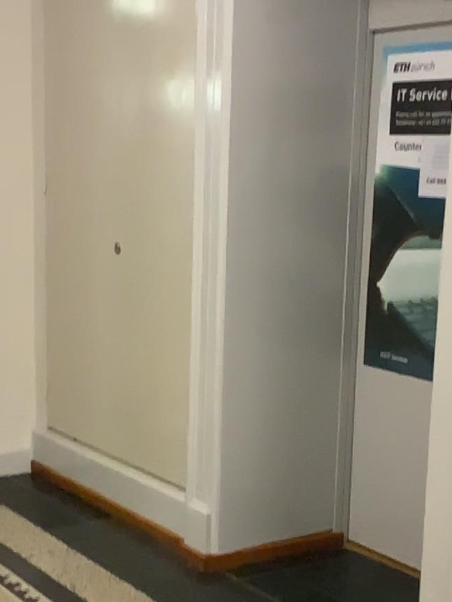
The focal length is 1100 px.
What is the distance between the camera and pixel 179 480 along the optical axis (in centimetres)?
415

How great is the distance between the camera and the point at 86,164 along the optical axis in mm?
4698

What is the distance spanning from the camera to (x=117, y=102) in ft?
14.6

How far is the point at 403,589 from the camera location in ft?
12.7

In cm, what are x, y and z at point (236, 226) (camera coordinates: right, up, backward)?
(4, 26, -389)

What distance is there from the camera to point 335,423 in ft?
14.4

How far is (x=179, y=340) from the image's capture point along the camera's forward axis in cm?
409

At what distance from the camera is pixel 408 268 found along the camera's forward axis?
159 inches

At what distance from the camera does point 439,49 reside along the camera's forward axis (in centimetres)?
387

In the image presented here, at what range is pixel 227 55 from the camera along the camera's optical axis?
3820mm
